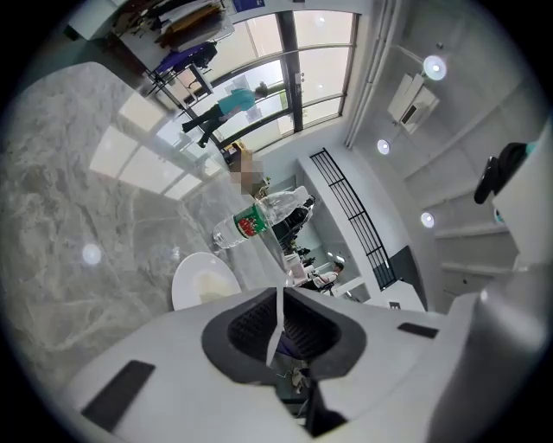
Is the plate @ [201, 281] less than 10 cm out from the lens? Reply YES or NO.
NO

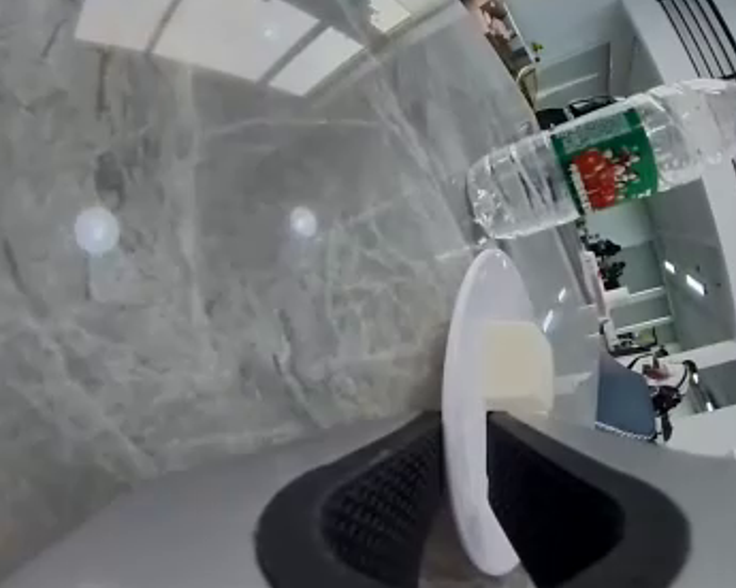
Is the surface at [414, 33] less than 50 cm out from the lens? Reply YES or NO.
YES

